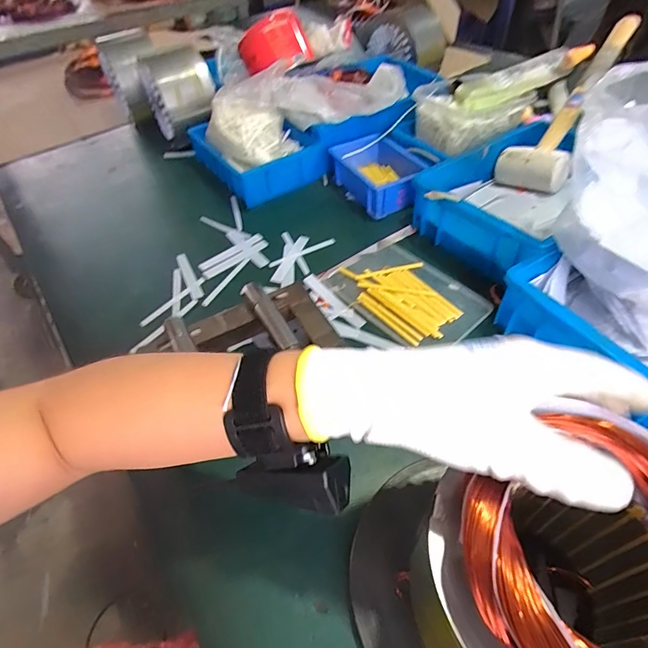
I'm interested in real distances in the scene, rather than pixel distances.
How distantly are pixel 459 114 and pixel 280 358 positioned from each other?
1.707ft

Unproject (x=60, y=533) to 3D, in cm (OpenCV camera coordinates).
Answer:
(-72.2, 57.5, 114.0)

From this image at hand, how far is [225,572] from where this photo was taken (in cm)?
34.3

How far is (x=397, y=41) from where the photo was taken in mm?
836

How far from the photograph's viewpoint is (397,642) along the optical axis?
0.981 ft

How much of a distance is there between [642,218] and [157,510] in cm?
48.8

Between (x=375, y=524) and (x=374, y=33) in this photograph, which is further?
(x=374, y=33)

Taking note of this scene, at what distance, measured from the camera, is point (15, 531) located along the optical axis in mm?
1113

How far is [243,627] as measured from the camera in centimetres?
32.0

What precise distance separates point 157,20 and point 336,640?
1.856 meters

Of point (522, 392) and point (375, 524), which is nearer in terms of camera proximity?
point (522, 392)

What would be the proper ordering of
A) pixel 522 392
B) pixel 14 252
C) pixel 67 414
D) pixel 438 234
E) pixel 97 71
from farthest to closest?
1. pixel 14 252
2. pixel 97 71
3. pixel 438 234
4. pixel 67 414
5. pixel 522 392

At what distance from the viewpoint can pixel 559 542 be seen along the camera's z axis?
293 mm

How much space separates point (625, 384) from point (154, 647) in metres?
0.535

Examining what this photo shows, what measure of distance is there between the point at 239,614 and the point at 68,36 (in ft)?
5.188

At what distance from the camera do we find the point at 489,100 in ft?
1.987

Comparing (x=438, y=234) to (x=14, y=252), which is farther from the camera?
(x=14, y=252)

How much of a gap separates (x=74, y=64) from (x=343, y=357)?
4.046ft

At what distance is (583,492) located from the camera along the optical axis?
0.605 feet

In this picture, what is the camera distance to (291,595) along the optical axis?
328 mm

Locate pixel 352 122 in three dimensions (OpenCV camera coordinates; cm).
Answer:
(4.4, -31.0, 63.9)

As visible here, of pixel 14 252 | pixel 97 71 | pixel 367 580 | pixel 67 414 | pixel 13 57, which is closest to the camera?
pixel 67 414

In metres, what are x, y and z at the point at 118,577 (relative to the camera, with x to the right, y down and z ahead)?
(-0.516, 0.635, 1.041)
